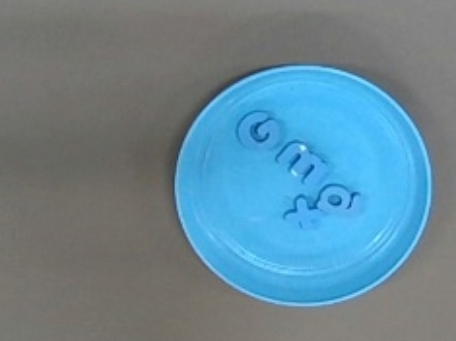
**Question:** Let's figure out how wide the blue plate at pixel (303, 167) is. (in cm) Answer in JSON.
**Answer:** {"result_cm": 19.8}

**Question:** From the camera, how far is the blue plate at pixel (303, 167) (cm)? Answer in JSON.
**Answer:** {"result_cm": 59.4}

